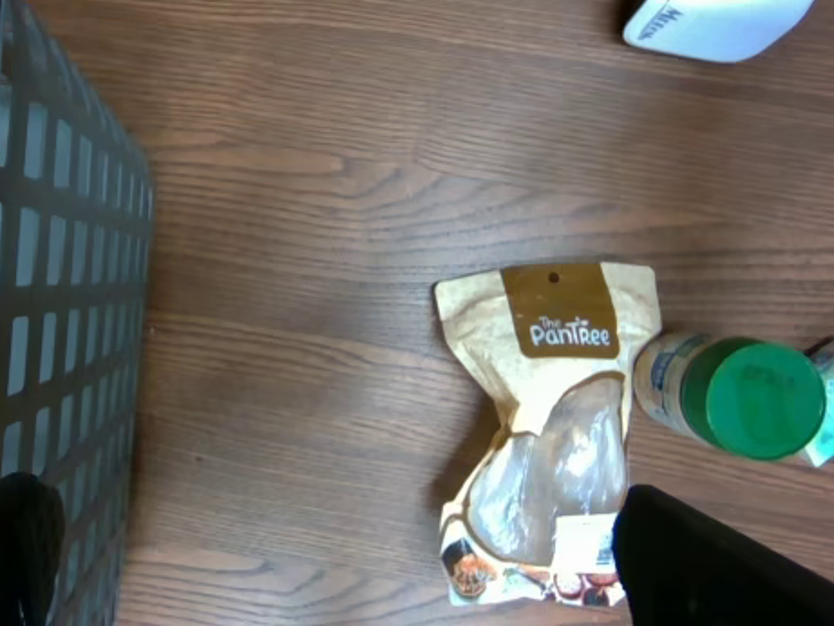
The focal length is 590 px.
**Question:** Distance of the green cap from the lens?
**Answer:** 32.1 cm

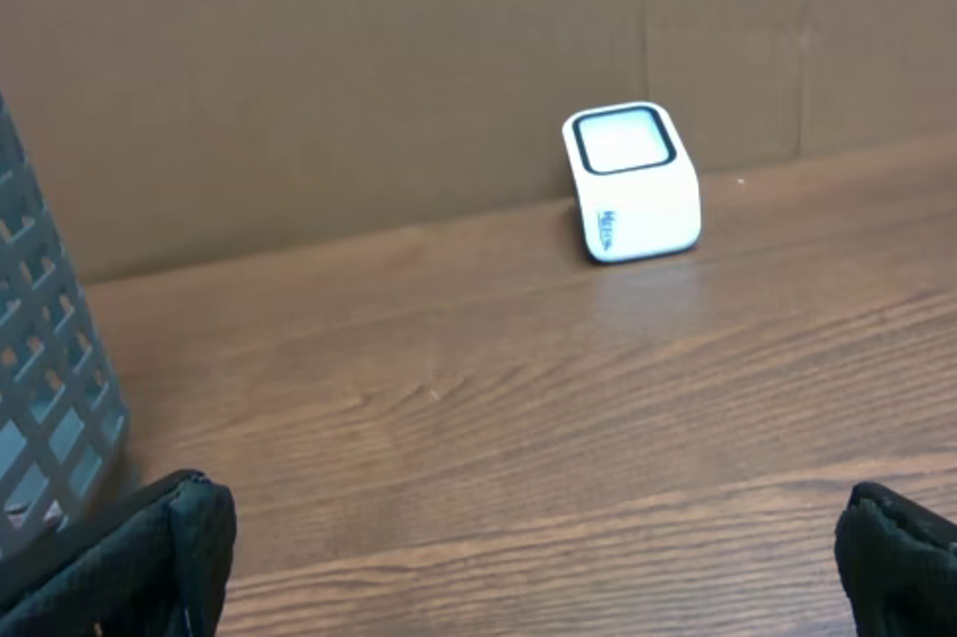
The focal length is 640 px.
**Question:** Distance of the grey basket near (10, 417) from the lens?
**Answer:** 25.6 cm

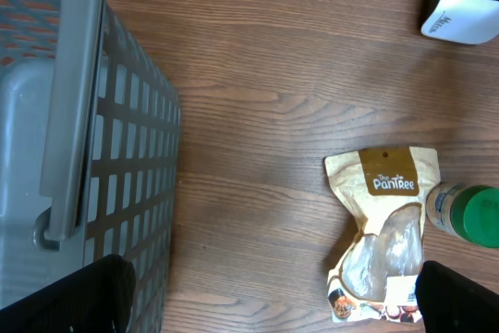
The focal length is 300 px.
**Question:** Distance of the green cap from the lens?
**Answer:** 32.0 cm

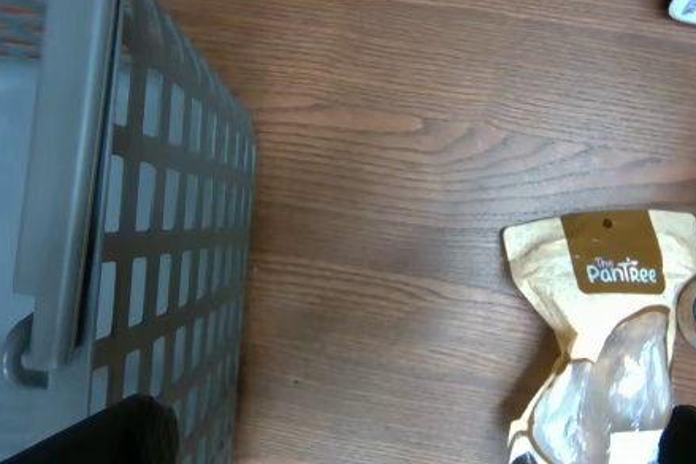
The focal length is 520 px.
**Question:** Distance of the grey basket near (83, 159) from the lens?
**Answer:** 12.7 cm

